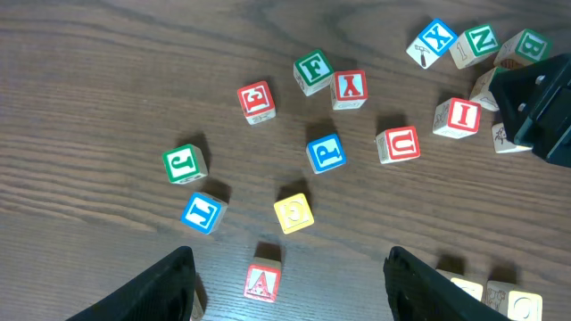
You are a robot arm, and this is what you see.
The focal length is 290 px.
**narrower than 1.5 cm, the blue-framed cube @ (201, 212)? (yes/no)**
no

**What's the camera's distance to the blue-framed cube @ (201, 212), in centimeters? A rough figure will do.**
27

